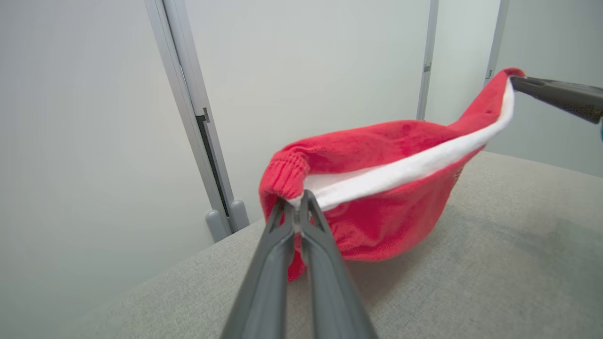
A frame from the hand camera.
### For this image, determine the depth of the spot at x=219, y=176. No need to be exact. Tell me briefly.
In this image, the depth of the spot at x=219, y=176 is roughly 24in.

### For this image, determine the depth of the spot at x=363, y=84. No need to be exact. Tell me briefly.
In this image, the depth of the spot at x=363, y=84 is roughly 32in.

### For this image, determine the depth of the spot at x=495, y=192. No need to be exact. Tell me briefly.
In this image, the depth of the spot at x=495, y=192 is roughly 14in.

### For this image, determine the depth of the spot at x=459, y=92. No need to be exact. Tell me briefly.
In this image, the depth of the spot at x=459, y=92 is roughly 39in.

### For this image, determine the depth of the spot at x=134, y=29. No need to be exact. Tell me briefly.
In this image, the depth of the spot at x=134, y=29 is roughly 16in.

### For this image, determine the depth of the spot at x=458, y=42. No need to be exact. Tell me briefly.
In this image, the depth of the spot at x=458, y=42 is roughly 37in.

### What distance separates the spot at x=215, y=69 from the camera? No need to be exact. Tell me briefly.
The spot at x=215, y=69 is at a depth of 20in.

